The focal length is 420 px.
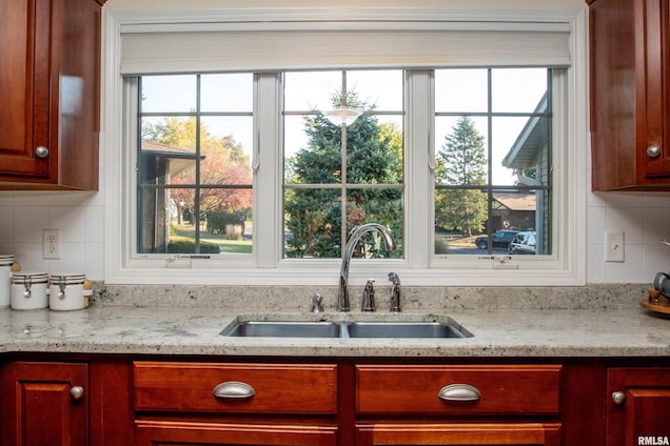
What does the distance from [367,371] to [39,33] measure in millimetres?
1564

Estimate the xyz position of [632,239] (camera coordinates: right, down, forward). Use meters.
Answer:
(1.22, 0.07, 1.73)

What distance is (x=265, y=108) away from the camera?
5.91 feet

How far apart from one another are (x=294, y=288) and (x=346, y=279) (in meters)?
0.22

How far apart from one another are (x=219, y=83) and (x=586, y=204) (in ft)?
5.34

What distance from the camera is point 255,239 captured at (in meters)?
1.82

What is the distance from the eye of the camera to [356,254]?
6.04 feet

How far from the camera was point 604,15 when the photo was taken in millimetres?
1633

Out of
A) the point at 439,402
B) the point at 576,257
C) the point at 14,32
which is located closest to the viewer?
the point at 439,402

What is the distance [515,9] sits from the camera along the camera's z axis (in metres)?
1.72

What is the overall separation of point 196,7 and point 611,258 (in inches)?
78.5

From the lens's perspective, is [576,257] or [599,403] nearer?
[599,403]

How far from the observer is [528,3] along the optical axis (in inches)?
68.3

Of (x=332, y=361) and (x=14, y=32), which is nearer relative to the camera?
(x=332, y=361)

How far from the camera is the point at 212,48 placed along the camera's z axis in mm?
1738

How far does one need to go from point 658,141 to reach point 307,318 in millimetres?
1367

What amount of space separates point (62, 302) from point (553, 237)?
6.54 ft

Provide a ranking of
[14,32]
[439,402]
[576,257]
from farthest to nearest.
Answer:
[576,257] > [14,32] > [439,402]

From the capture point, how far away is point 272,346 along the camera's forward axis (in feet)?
3.90

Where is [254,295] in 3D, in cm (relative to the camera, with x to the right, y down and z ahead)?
(-33, 29, 172)

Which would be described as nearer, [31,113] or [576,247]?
[31,113]

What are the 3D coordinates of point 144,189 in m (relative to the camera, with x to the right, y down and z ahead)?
(-0.84, -0.15, 1.86)

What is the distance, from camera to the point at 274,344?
1194mm
